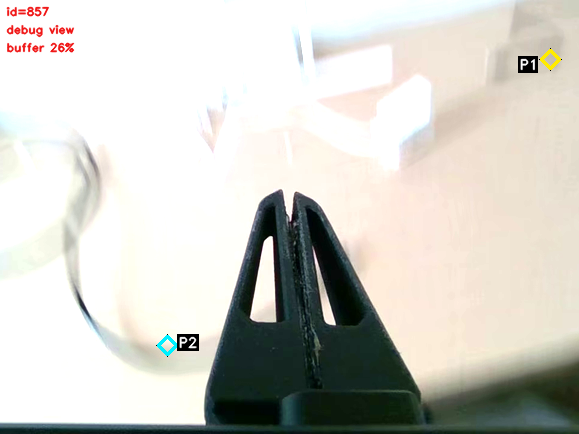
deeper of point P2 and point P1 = point P1
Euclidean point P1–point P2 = 588 mm
